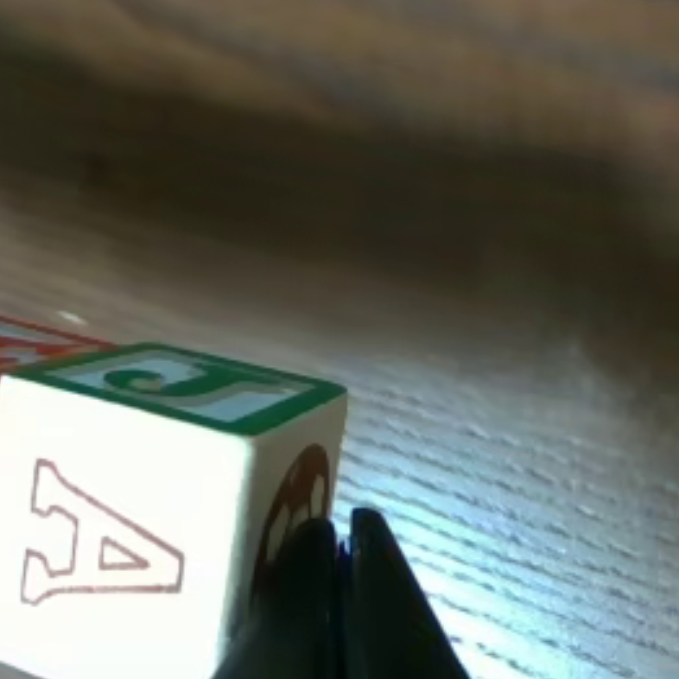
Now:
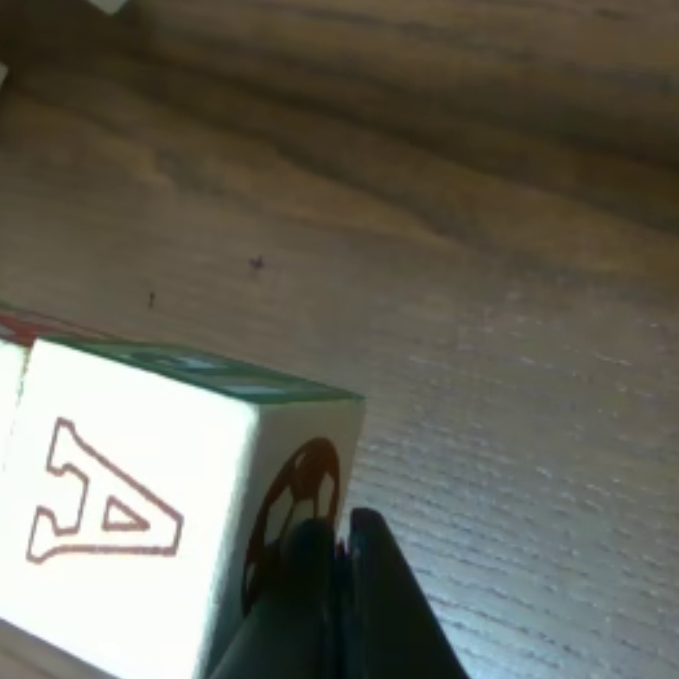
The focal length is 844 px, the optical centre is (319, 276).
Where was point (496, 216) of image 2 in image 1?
[405, 78]
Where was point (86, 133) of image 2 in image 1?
out of view
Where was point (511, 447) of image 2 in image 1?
[432, 399]
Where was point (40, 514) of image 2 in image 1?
moved
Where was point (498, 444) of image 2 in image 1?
[415, 396]
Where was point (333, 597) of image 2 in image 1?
on the gripper
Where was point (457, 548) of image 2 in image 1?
hidden
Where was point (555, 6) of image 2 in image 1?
out of view
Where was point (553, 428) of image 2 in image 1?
[487, 373]
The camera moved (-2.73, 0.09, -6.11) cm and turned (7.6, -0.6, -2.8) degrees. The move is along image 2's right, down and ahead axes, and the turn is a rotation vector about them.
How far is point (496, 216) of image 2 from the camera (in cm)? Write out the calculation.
In image 1: (405, 78)
Lens distortion: small
With the camera's turn undone = (405, 78) rotated by (-7.6, 0.6, 2.8) degrees = (419, 198)
Parallax in x = 419 − 496 = -77 px
Pixels from centre = 419 − 319 = 100 px
Depth = (focal length × move right − pixels from centre × move ahead) / parallax = (844 × (-2.73) − 100 × (-6.11)) / (-77) = (-2304.12 − (-611)) / (-77) = -1693.12 / (-77) = 22.0 cm
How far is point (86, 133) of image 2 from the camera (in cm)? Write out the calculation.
In image 1: out of view, so can't triangulate
Estimated depth ≈ 28.4 cm
